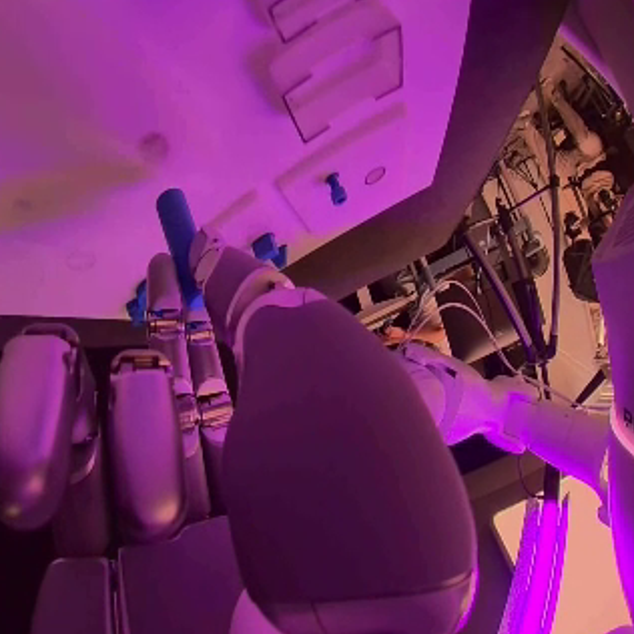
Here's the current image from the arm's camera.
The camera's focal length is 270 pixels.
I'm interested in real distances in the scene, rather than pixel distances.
Distance between pixel x=27, y=209 and pixel x=293, y=151 please

around 180 millimetres

what depth is the board at x=85, y=97 at

around 77 millimetres

Estimate the camera's range to pixel x=468, y=179.

around 377 millimetres

How far does the camera sit from pixel x=315, y=277?

around 486 millimetres

Taking depth into account, what's the distance between the board at x=85, y=97 and pixel x=125, y=299?

around 198 millimetres

How long would a straight line from pixel x=95, y=318 to pixel x=315, y=277 be?

around 355 millimetres

